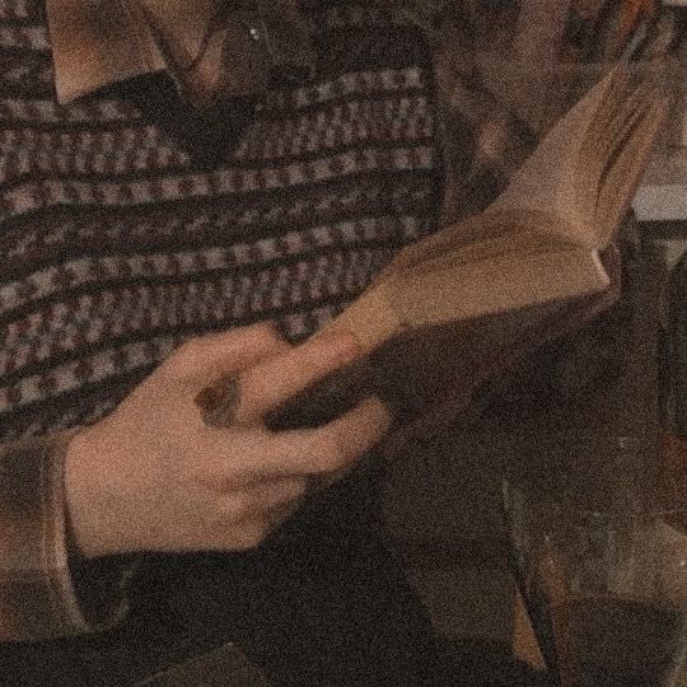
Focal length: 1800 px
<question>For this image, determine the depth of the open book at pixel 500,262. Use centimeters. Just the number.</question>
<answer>76.4</answer>
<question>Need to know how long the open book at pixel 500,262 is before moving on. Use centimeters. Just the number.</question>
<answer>22.0</answer>
